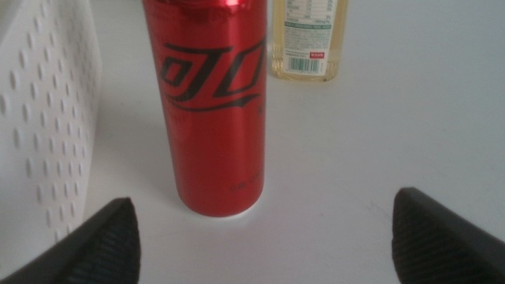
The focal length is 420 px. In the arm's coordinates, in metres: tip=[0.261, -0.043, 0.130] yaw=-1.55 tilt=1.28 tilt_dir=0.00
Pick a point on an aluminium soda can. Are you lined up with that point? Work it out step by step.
Aluminium soda can: at (214, 89)
Where the gripper would land if lowered vertically: below the image
Error right in the image ≈ -0.019 m
Error up in the image ≈ 0.082 m
Image right, in the arm's axes = (cos(yaw), sin(yaw)) = (cos(-1.55), sin(-1.55)) = (0.021, -1.000)
Image up, in the arm's axes = (-sin(yaw), cos(yaw)) = (1.000, 0.021)
Move = error right × image right + error up × image up = -0.019 × (0.021, -1.000) + 0.082 × (1.000, 0.021) = (0.082, 0.021) m
Goal = tip + move = (0.261, -0.043) + (0.082, 0.021) = (0.343, -0.022) m
Length of the move = √(0.082² + 0.021²) = 0.085 m
Lined up (within 0.02 m)? 0.085 ≥ 0.02, so no
